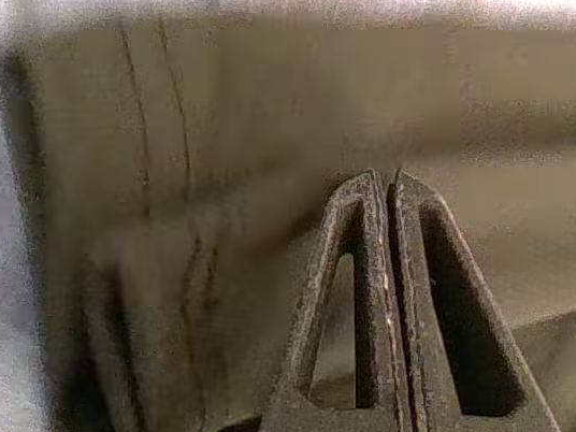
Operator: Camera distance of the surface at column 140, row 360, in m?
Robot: 0.113m
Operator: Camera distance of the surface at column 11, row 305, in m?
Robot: 0.111m
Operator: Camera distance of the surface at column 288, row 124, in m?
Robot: 0.127m
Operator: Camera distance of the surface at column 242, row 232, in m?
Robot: 0.121m
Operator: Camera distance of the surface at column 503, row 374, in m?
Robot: 0.085m
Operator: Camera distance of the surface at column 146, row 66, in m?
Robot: 0.111m
